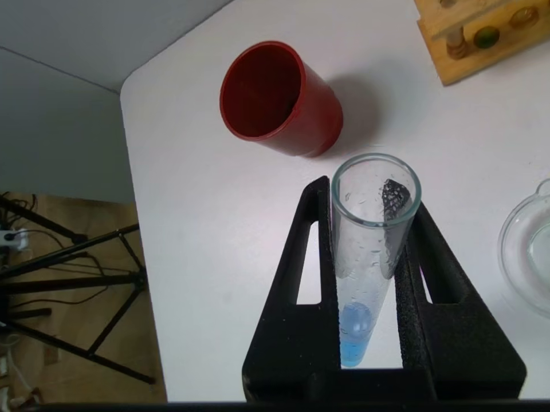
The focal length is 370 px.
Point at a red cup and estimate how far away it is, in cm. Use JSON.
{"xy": [279, 105], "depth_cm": 37.2}
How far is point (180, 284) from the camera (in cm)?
43.0
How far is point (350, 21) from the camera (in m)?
0.375
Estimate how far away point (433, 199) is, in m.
0.318
